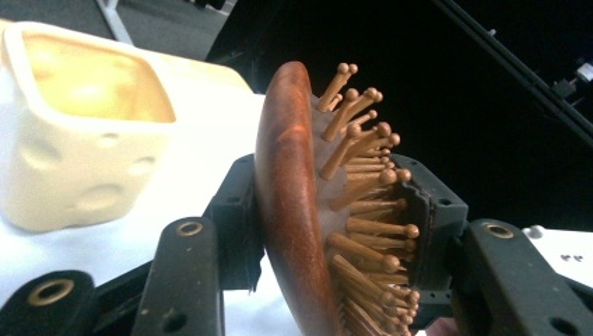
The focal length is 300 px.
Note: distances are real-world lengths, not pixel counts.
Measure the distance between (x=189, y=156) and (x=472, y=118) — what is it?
3.072 feet

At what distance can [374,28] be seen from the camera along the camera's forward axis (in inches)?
44.24

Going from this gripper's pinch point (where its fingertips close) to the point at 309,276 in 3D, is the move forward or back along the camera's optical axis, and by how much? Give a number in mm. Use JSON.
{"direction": "back", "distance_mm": 43}

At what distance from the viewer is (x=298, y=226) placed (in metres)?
0.070

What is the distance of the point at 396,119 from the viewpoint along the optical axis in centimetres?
110.9

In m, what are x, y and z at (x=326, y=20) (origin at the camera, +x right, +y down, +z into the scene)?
(0.122, -0.603, 1.232)

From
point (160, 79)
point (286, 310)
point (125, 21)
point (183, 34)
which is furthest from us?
point (183, 34)

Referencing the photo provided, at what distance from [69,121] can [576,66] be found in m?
1.134

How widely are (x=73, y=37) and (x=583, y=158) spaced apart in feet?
3.667

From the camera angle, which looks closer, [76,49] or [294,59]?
[76,49]

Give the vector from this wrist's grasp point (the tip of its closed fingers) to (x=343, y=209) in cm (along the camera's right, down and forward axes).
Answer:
(0.4, 0.4, -2.5)

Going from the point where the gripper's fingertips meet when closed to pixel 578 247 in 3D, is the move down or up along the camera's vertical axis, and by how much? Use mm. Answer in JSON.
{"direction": "down", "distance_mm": 36}

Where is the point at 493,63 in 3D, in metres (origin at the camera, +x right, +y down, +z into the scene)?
(0.593, -0.316, 0.910)

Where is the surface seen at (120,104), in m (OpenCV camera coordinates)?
(-0.135, -0.049, 0.233)

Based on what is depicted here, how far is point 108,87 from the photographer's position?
0.223 metres

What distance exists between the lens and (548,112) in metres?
0.847

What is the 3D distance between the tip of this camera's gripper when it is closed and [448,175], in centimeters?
104.7

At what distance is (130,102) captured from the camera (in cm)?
23.3

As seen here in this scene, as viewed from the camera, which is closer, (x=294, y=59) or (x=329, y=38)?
(x=329, y=38)

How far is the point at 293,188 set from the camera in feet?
0.234

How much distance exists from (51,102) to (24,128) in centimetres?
7.1

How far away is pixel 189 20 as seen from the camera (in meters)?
1.993

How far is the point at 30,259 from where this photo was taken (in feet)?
0.640

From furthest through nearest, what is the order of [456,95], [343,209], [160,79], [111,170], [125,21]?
[125,21] → [456,95] → [160,79] → [111,170] → [343,209]

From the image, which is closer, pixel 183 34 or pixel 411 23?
pixel 411 23

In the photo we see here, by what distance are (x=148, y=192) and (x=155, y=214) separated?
0.96 inches

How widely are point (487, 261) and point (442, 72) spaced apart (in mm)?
1093
